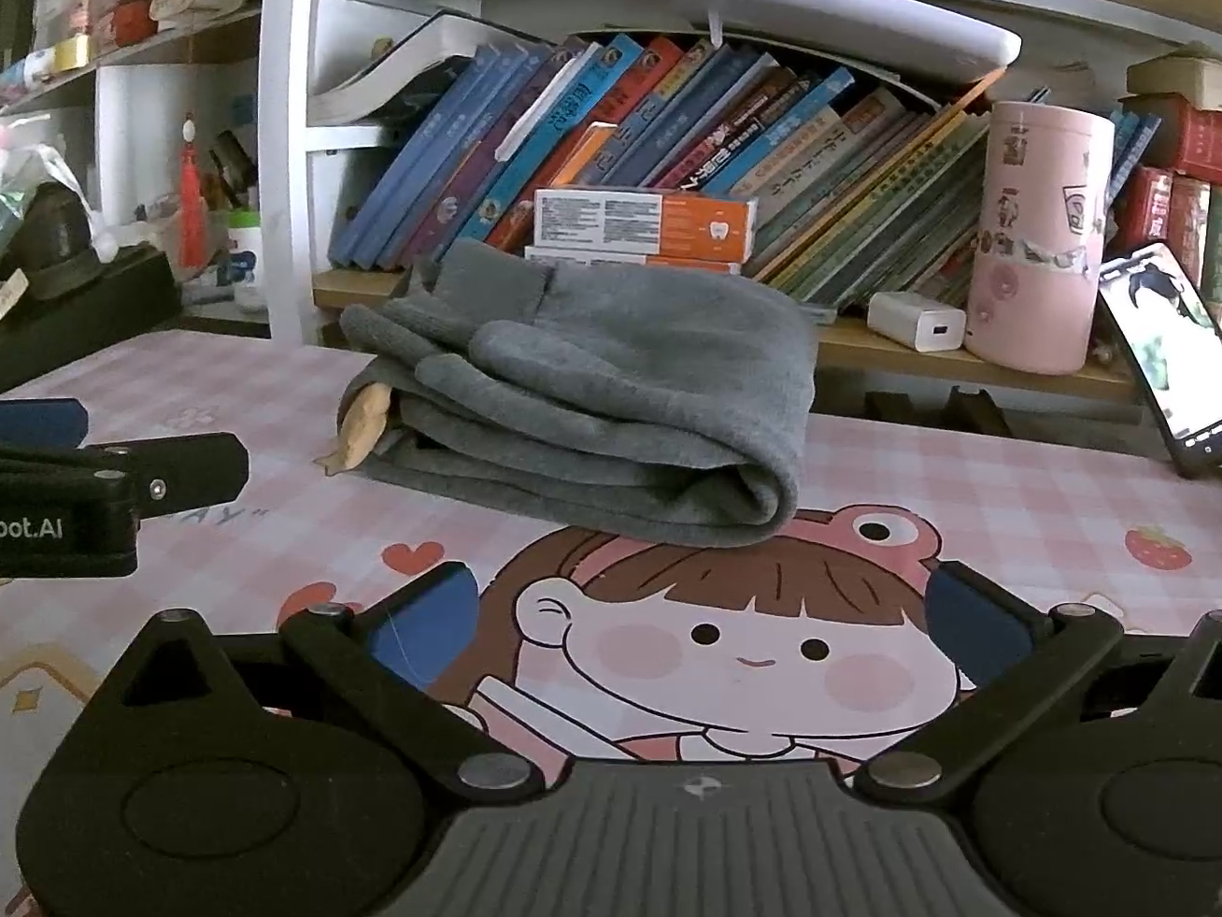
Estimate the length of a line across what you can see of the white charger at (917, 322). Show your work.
True size ~ 6.5 cm
Edge pixels: (867, 305), (963, 338)
Size in the image = sqrt((963 - 867)**2 + (338 - 305)**2) = 102 px
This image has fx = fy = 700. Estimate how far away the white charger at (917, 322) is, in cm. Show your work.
Depth = focal length * true size / size in the image = 700 * 6.5 / 102 = 44.6 cm
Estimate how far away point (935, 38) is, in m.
0.325
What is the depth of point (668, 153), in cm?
46.5
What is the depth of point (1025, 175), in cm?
35.6
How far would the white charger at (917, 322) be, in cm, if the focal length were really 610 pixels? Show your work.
Depth = focal length * true size / size in the image = 610 * 6.5 / 102 = 38.9 cm
